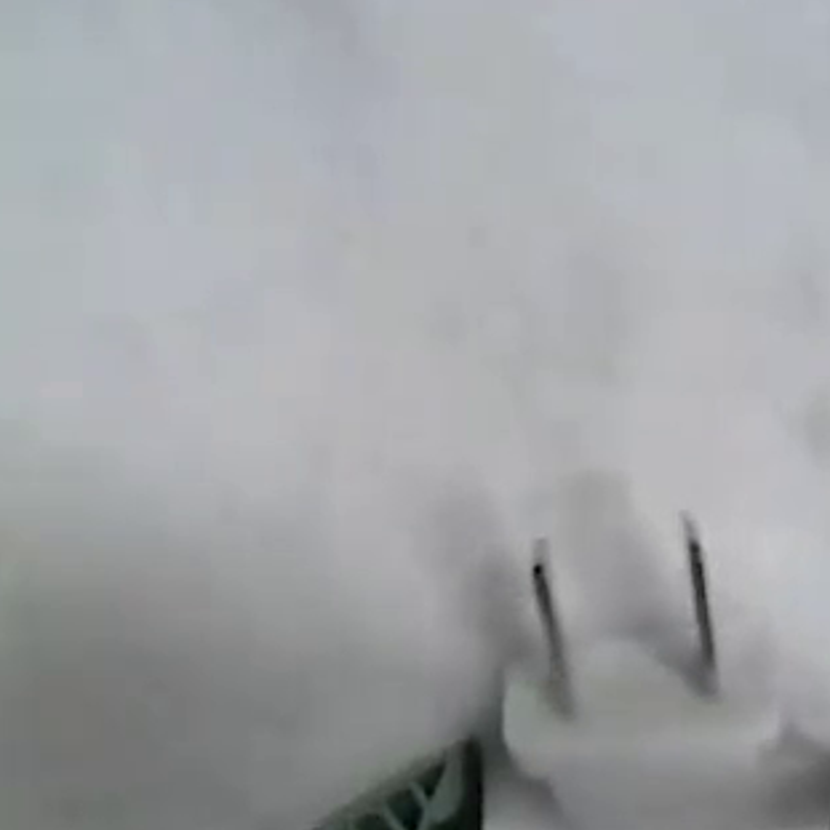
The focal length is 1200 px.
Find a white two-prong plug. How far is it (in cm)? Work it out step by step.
Position in the image: (649, 753)
Opposite edges: (552, 794), (761, 698)
Apparent size = sqrt((761 - 552)**2 + (794 - 698)**2) = 230 px
Physical size ~ 2.4 cm
Distance from the camera = focal length * physical size / apparent size = 1200 * 2.4 / 230 = 12.5 cm
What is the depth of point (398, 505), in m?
0.113
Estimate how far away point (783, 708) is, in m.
0.124
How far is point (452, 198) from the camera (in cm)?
10.1
